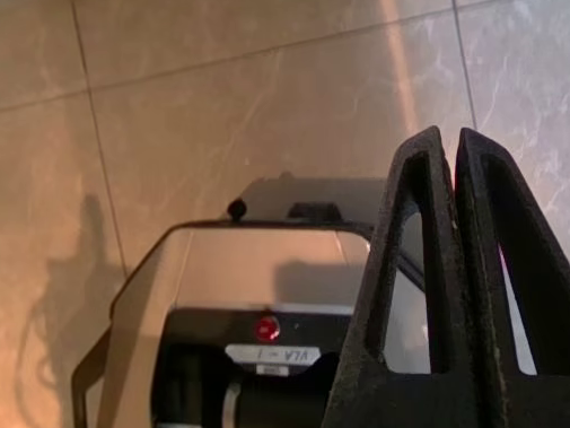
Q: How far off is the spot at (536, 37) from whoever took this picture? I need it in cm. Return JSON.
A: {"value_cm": 97.3}
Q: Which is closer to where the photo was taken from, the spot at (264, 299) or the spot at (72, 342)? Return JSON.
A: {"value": "spot at (264, 299)"}
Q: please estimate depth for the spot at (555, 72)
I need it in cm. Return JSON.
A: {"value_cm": 97.0}
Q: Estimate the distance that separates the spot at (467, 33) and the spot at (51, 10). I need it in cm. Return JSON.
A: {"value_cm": 68.0}
